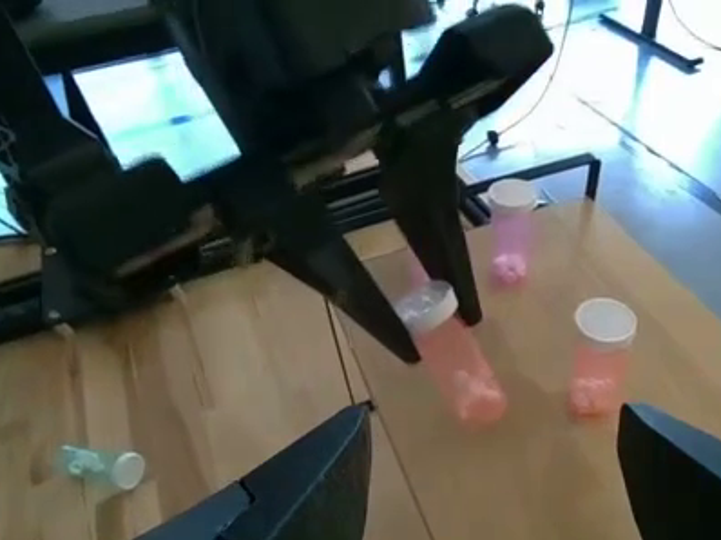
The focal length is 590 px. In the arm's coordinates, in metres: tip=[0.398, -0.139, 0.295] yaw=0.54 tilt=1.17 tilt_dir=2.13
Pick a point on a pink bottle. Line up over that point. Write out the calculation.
Pink bottle: pixel (455, 354)
Spot straight below the gripper: below the image
Gap right in the image ≈ -0.012 m
Gap up in the image ≈ 0.097 m
Image right, in the arm's axes = (cos(yaw), sin(yaw)) = (cos(0.54), sin(0.54)) = (0.858, 0.514)
Image up, in the arm's axes = (-sin(yaw), cos(yaw)) = (-0.514, 0.858)
Move = gap right * image right + gap up * image up = -0.012 * (0.858, 0.514) + 0.097 * (-0.514, 0.858) = (-0.060, 0.077) m
Target = tip + move = (0.398, -0.139) + (-0.060, 0.077) = (0.338, -0.062) m
Length of the move = sqrt((-0.060)^2 + 0.077^2) = 0.098 m
Lined up before the move (within 0.02 m)? 0.098 >= 0.02, so no
